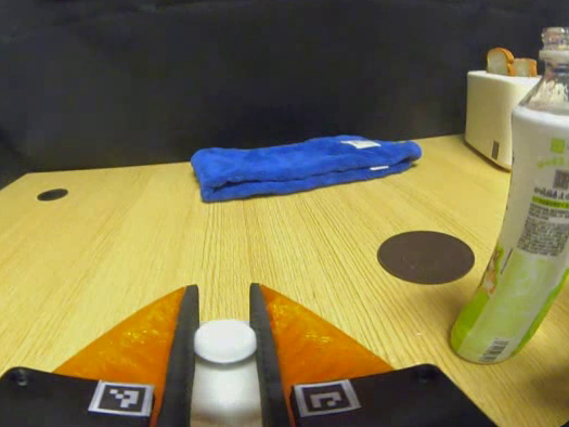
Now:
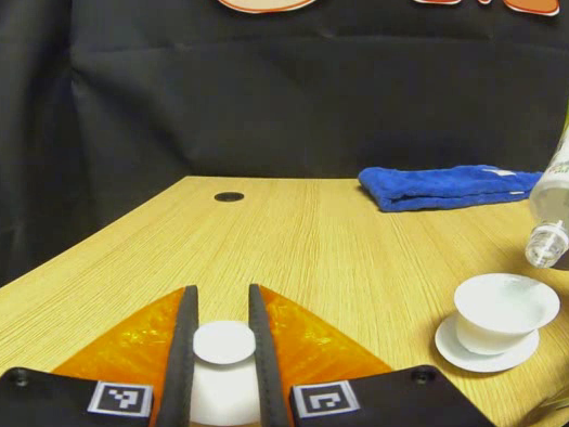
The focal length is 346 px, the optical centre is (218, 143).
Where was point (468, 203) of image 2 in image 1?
[312, 185]
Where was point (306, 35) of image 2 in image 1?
[126, 10]
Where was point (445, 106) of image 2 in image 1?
[286, 75]
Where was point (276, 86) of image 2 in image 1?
[94, 70]
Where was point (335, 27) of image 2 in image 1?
out of view
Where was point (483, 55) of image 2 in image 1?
[332, 14]
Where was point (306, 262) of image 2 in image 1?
[86, 272]
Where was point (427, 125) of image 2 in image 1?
[266, 97]
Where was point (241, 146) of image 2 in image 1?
[69, 138]
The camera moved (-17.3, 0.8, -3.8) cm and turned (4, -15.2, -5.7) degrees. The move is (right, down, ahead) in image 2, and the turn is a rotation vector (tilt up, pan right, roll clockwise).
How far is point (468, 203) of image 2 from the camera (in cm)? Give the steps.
Same point in image 1: (312, 185)
Lens distortion: too large to triangulate
Depth ≈ 48.5 cm
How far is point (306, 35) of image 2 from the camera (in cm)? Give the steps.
Same point in image 1: (126, 10)
Lens distortion: too large to triangulate
Depth ≈ 65.6 cm
